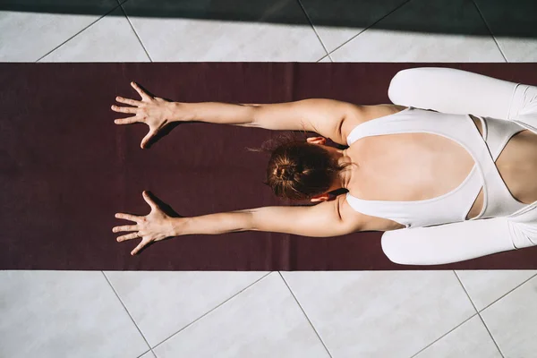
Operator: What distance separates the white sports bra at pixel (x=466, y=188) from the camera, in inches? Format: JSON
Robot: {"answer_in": 61.8}
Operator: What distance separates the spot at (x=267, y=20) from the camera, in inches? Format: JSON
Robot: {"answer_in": 81.0}
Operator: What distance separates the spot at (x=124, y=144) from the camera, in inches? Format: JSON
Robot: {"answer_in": 74.8}
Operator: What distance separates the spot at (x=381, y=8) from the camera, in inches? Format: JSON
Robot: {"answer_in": 81.2}
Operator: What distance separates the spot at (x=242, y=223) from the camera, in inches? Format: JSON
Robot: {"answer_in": 70.8}
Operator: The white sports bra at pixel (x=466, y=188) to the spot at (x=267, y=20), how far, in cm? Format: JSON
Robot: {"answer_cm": 90.0}
